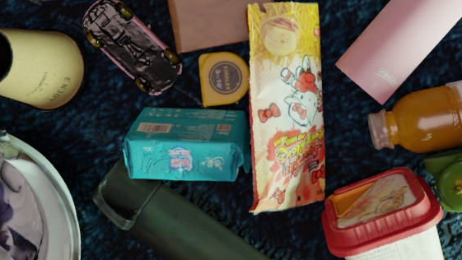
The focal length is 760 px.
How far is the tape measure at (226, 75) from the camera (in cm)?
81.2
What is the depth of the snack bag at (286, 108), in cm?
76.9
